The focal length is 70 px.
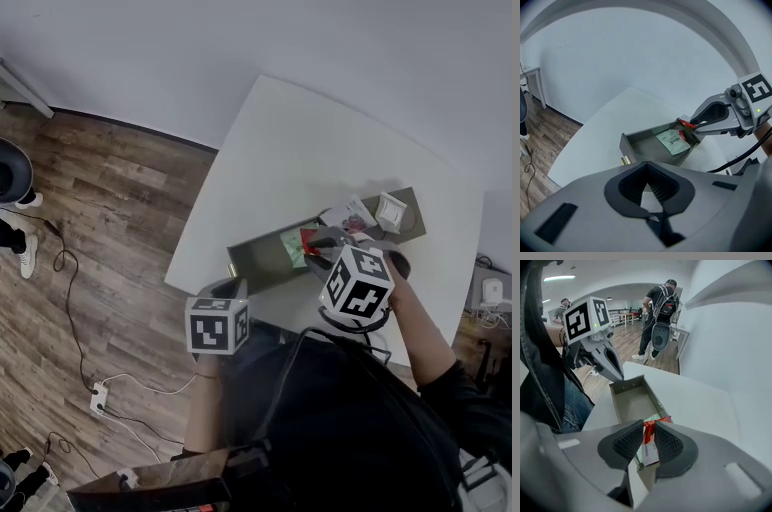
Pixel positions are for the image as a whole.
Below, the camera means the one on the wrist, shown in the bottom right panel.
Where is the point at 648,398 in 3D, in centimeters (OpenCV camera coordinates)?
(0.7, 4.1, 24.0)

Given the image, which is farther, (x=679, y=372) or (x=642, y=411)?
(x=679, y=372)

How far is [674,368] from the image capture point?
1567 millimetres

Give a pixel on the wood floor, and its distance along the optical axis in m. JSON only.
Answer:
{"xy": [632, 341], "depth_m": 2.296}

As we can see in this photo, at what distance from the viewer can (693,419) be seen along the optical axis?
209 mm

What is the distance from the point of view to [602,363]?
0.139 metres

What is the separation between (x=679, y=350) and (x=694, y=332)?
2.012 ft

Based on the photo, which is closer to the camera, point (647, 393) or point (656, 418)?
point (656, 418)

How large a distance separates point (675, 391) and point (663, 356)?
1.779 m

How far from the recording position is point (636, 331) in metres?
3.045

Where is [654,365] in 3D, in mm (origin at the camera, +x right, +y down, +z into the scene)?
(175, -448, 1582)

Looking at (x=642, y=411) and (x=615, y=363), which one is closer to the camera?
(x=615, y=363)

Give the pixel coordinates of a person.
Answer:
(653,296)

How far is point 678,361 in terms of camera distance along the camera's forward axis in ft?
5.775

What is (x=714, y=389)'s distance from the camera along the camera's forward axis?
299mm

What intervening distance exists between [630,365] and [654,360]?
58.35 inches

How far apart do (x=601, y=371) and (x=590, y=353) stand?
4.7 cm

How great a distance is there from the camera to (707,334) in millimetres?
594

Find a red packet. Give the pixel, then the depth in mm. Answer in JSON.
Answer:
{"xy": [649, 437], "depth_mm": 109}

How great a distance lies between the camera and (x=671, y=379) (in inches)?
12.11
